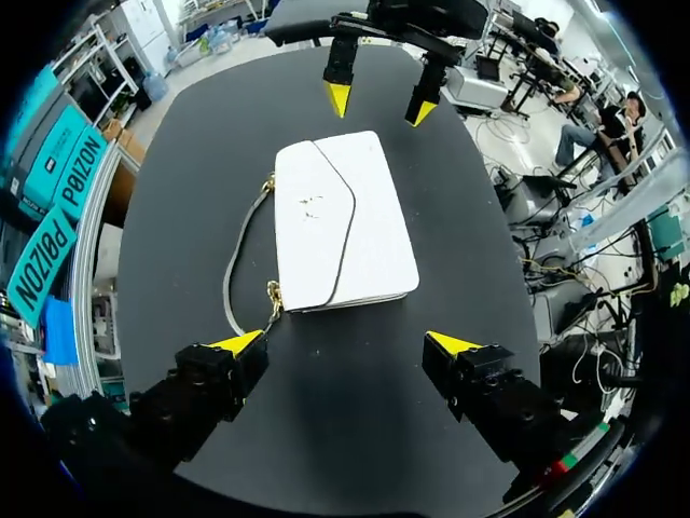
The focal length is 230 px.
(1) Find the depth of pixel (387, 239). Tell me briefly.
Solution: Maybe 225 mm.
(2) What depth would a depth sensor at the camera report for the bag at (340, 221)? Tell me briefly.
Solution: Approximately 231 mm.
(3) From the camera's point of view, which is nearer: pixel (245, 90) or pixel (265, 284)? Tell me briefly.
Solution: Pixel (265, 284), by the look of it.
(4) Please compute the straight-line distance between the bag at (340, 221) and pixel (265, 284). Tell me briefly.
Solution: About 123 mm.
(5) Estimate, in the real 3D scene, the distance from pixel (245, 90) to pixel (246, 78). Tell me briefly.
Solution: Approximately 73 mm.
